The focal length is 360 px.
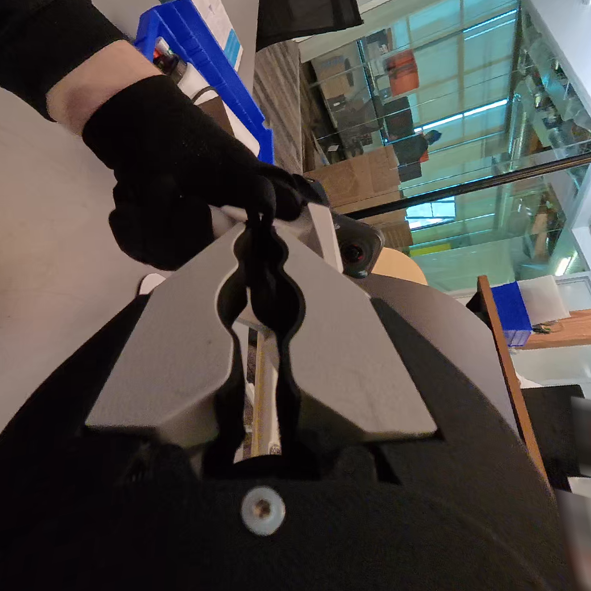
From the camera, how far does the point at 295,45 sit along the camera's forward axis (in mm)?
4590

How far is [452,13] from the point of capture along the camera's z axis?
4.45 m

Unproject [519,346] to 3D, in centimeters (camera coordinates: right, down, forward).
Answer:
(97.9, 20.5, 176.7)

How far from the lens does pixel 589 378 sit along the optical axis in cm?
345.4

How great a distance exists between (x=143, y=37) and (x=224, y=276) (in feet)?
1.70

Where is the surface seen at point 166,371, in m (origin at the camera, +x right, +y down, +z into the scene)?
(-0.028, 0.015, 0.073)

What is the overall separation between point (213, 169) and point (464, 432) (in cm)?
16.9

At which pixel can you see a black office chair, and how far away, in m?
(305, 0), 1.398 m

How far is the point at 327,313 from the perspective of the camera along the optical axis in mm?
92

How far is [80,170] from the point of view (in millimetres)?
366

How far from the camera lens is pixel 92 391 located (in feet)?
0.22

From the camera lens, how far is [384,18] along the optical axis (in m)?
4.43

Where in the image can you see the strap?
[261, 276]

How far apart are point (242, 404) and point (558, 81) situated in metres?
5.39

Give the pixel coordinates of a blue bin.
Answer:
(203, 67)

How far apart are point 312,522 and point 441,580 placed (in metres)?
0.02

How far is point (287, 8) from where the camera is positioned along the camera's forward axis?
137.1 centimetres
